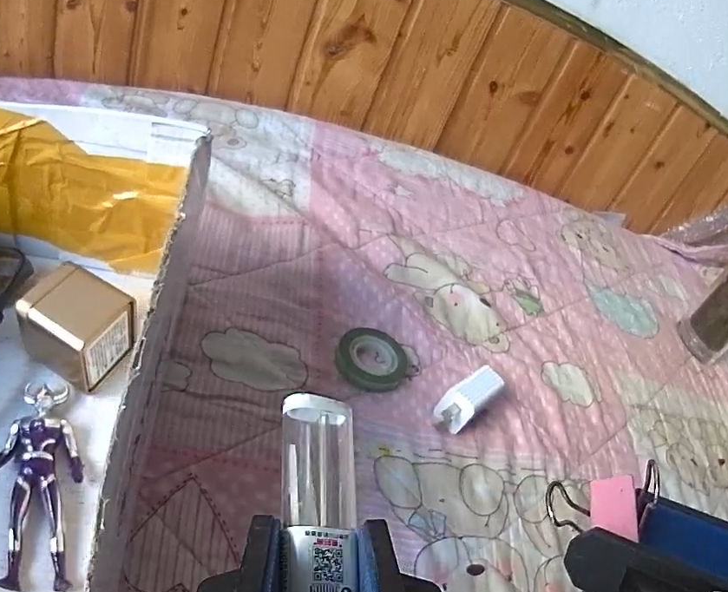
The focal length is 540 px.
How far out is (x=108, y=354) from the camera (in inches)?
10.53

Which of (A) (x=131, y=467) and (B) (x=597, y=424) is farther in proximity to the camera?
(B) (x=597, y=424)

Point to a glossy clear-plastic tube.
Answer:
(318, 516)

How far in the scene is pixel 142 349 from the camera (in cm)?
15.7

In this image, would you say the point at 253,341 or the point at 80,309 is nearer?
the point at 80,309

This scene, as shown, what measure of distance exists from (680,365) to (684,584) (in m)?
0.489

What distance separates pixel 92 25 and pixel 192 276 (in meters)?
0.350

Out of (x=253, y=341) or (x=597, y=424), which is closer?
(x=253, y=341)

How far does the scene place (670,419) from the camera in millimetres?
441

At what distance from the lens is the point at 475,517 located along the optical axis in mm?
296

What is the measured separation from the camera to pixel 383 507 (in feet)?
0.916

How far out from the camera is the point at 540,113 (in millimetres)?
603

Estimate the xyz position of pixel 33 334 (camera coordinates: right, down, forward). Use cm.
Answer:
(-17.6, 1.4, 24.8)

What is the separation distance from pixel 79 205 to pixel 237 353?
0.139 meters

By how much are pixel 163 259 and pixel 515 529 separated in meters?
0.256

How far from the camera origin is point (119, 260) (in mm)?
326

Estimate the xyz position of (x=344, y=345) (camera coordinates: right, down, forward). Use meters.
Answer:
(-0.013, 0.032, 0.347)

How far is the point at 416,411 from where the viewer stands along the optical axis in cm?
33.8
